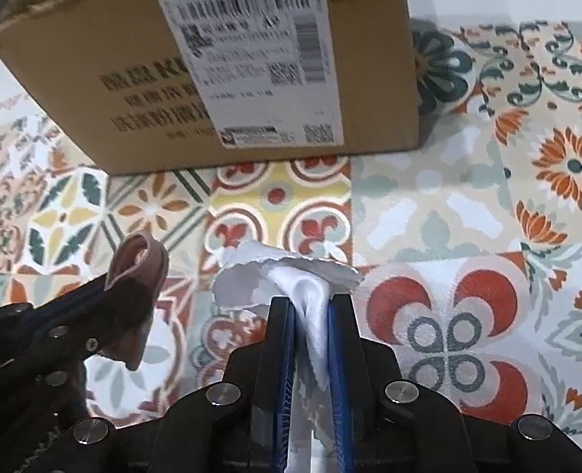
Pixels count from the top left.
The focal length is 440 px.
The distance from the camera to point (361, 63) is 19.1 centimeters.
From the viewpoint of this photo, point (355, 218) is 24.1 centimeters away.
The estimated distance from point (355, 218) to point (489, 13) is 21.2 centimeters.
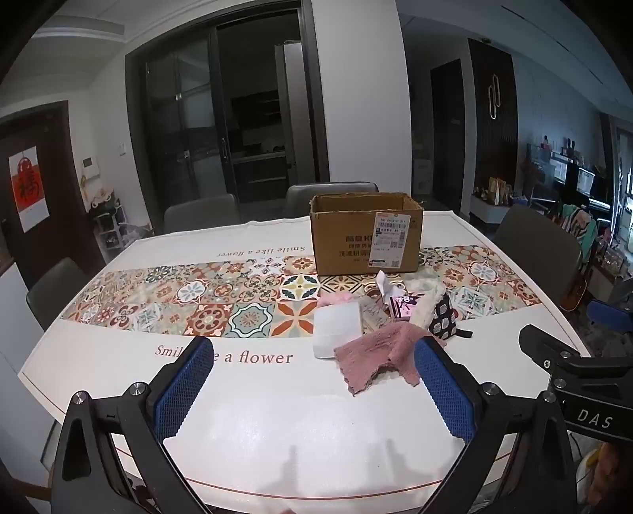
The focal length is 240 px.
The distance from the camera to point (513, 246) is 55.9 centimeters.
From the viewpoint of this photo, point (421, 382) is 30.0 centimeters away.
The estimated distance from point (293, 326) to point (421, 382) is 23.9 centimeters.
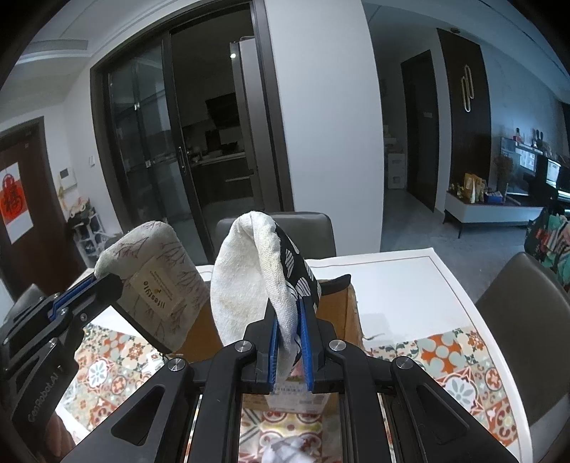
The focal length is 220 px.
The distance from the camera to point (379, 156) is 117.7 centimeters.
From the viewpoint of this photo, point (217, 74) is 249.9 centimeters away.
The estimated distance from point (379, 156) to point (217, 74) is 297.8 centimeters.
